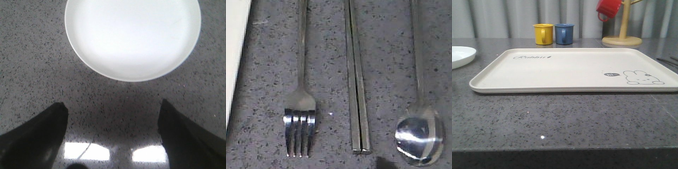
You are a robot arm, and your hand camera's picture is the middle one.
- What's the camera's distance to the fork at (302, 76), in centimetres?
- 31.9cm from the camera.
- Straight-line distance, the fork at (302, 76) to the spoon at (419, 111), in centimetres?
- Close to 9.8cm.
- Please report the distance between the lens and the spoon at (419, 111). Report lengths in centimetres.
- About 32.0cm from the camera.
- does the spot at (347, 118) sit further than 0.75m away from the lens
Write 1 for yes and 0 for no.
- 0
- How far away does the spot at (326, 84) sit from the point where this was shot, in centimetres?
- I'd say 32.2cm.
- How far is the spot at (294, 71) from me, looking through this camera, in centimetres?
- It's 32.4cm away.
